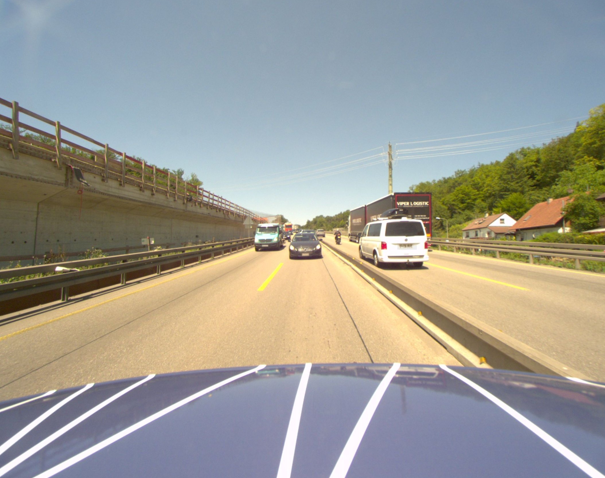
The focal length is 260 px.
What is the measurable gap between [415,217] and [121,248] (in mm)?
15013

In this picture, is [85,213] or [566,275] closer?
[566,275]

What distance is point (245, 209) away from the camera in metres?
41.0

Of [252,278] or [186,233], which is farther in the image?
[186,233]

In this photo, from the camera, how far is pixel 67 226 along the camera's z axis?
11.3 metres

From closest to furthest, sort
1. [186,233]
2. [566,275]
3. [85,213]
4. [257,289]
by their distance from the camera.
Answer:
[257,289] < [566,275] < [85,213] < [186,233]

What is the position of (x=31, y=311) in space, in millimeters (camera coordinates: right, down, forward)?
(-6502, 1730, 6473)

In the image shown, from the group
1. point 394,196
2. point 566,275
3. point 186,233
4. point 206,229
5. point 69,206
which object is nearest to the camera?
point 566,275

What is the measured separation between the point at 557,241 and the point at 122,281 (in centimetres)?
4094

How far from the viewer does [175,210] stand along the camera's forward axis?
18.3 m

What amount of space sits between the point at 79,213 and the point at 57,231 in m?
1.28

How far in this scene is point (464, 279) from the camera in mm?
8431

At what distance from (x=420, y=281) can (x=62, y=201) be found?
13.7m

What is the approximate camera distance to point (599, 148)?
191 feet

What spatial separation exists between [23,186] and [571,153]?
93.7 metres

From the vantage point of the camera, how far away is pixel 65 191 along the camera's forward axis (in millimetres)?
10034

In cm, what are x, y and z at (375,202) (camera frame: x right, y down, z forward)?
(615, -307, 2160)

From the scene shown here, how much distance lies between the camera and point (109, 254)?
11.6 meters

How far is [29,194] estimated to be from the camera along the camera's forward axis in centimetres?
913

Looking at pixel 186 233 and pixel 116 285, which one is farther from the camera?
pixel 186 233

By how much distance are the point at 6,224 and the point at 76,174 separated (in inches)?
102

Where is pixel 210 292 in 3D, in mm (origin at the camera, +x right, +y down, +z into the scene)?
(-2614, 1523, 7538)

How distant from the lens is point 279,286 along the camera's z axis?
7.99 metres
